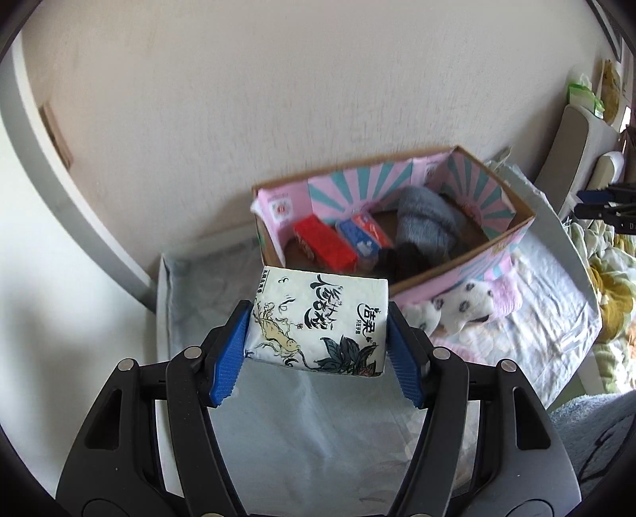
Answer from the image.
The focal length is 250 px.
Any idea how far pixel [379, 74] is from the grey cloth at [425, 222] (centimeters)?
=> 19.2 cm
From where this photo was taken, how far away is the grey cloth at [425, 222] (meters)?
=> 0.292 m
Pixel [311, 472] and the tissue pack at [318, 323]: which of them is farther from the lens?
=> pixel [311, 472]
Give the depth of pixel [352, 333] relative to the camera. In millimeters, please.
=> 105 mm
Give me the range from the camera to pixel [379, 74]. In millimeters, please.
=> 205 mm
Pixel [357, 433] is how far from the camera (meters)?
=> 0.212 m
